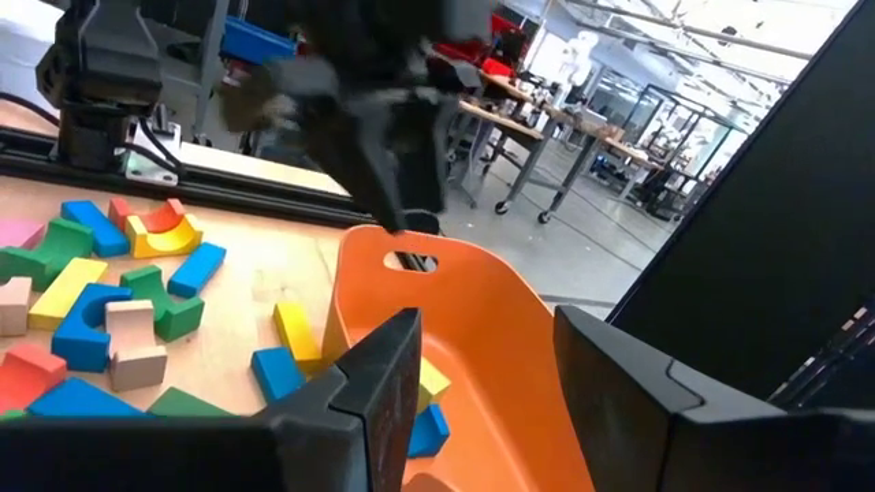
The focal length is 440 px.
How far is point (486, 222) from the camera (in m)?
3.198
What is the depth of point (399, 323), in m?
0.095
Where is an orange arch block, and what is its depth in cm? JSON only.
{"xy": [178, 241], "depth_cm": 43.5}
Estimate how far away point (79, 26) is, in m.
0.387
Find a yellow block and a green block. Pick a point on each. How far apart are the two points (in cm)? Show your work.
Yellow block: pixel (84, 271), depth ≈ 34.6 cm
Green block: pixel (178, 315), depth ≈ 34.2 cm
Gap across the image ≈ 8.4 cm
Depth gap = 34.6 - 34.2 = 0.4 cm
Straight-line distance = sqrt(gap across the image^2 + depth gap^2) = sqrt(8.4^2 + 0.4^2) = 8.4 cm
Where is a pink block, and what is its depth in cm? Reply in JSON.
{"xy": [19, 231], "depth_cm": 35.6}
